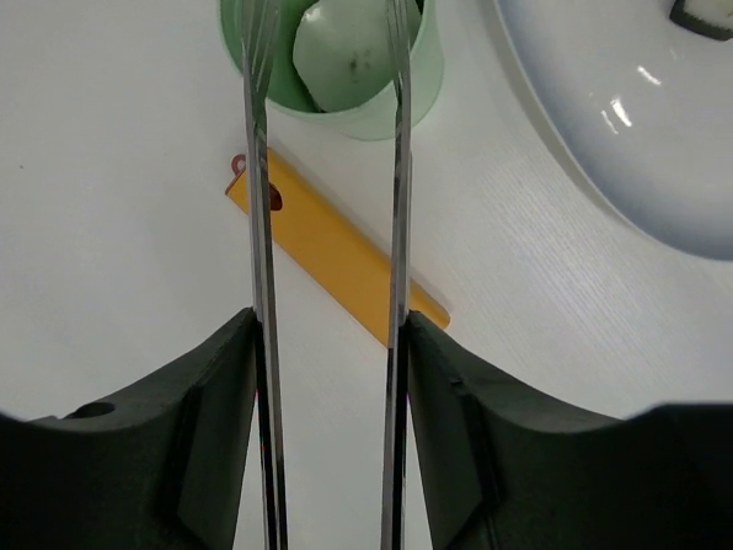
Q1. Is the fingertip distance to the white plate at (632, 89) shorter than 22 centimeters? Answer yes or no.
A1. no

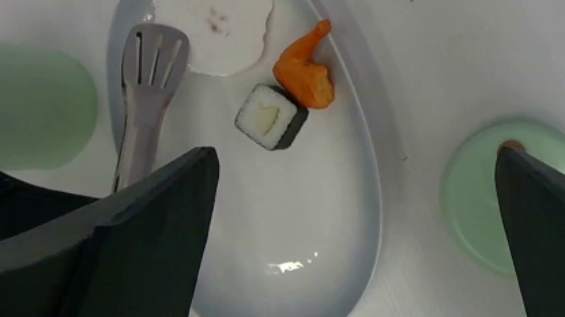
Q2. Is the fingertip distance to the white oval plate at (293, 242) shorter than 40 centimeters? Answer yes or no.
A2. yes

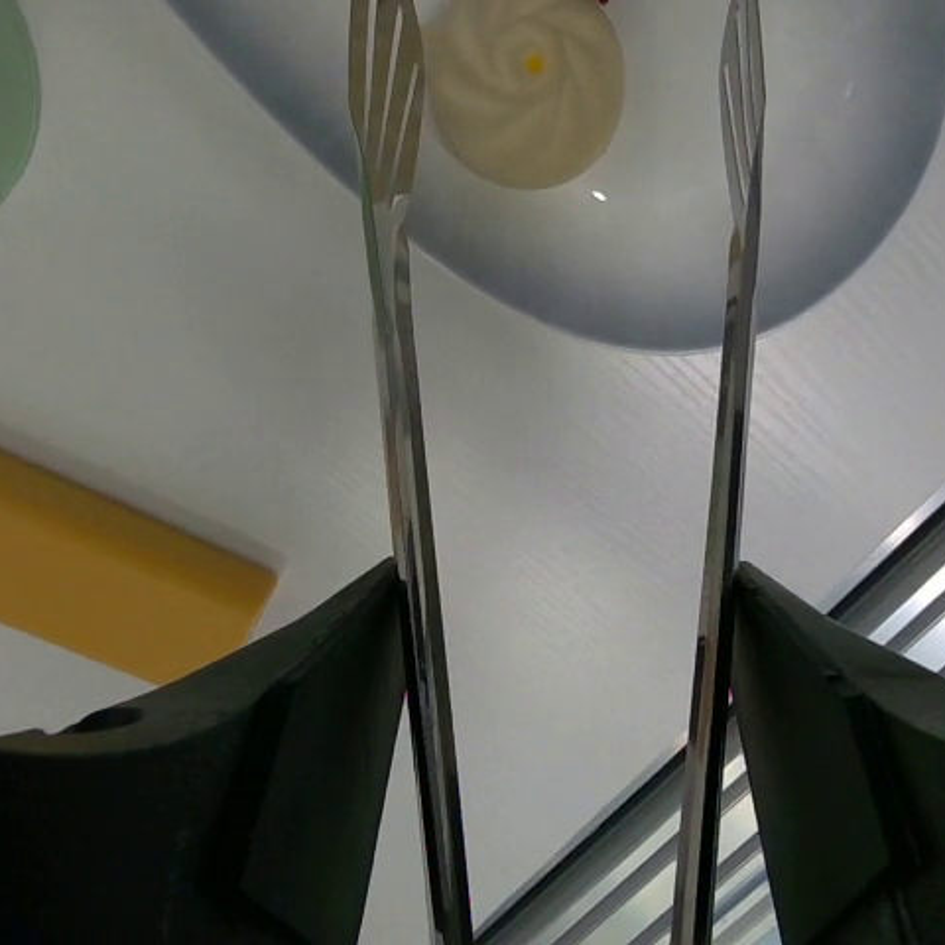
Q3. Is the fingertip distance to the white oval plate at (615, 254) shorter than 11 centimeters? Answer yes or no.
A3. no

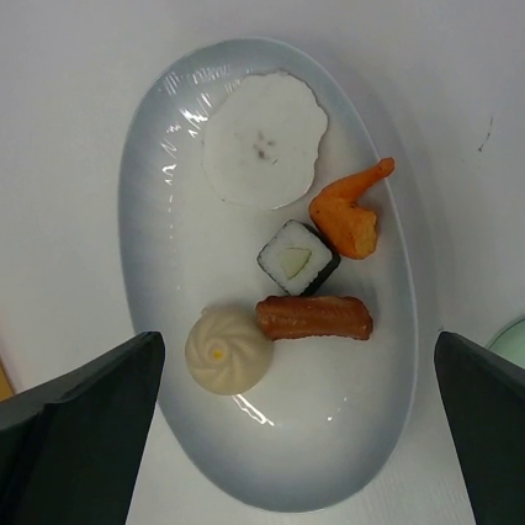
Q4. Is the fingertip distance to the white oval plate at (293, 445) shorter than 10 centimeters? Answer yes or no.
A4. no

